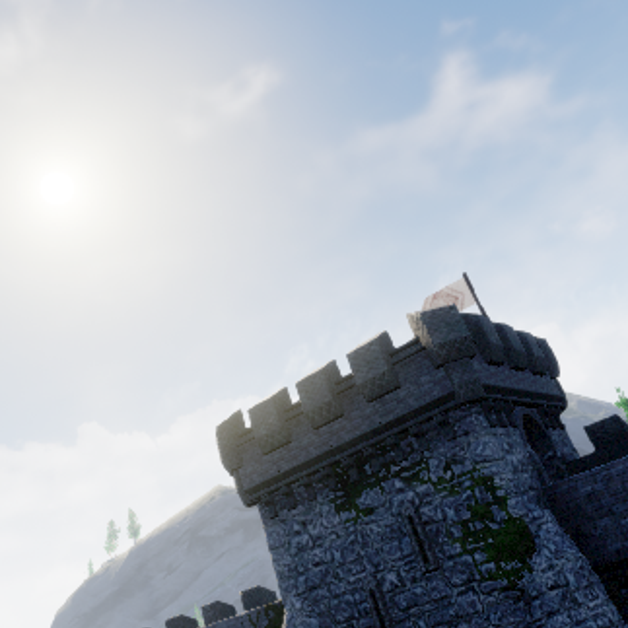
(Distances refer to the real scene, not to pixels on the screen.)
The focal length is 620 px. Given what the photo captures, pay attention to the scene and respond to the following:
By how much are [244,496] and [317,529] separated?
334cm

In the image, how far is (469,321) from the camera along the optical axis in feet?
77.1

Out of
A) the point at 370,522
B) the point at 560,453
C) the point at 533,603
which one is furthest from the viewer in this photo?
the point at 560,453

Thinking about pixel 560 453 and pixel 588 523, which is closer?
pixel 588 523

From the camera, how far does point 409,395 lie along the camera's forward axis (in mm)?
22023

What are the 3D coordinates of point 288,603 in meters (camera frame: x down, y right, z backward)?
(10.37, -1.06, -24.13)

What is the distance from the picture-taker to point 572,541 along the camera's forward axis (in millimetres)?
20238

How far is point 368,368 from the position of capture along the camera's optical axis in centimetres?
2248

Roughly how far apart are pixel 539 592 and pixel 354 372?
834 centimetres

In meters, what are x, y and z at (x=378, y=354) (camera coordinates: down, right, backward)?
(1.33, 2.14, -22.31)

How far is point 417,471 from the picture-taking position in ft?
72.4

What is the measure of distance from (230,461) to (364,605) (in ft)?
23.3

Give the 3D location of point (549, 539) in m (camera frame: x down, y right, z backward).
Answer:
(6.51, 6.81, -19.89)

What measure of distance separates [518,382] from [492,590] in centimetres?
777

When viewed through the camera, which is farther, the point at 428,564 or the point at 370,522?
the point at 370,522

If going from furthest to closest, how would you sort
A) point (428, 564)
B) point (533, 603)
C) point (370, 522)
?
1. point (370, 522)
2. point (428, 564)
3. point (533, 603)

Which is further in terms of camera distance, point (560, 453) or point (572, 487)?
point (560, 453)

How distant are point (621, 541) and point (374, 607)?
8064 mm

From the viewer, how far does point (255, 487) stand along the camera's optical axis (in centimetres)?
2528

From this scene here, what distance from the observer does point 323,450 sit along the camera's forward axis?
77.7 feet

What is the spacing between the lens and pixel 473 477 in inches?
825

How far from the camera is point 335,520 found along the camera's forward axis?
77.5ft

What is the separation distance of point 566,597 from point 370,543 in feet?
20.6
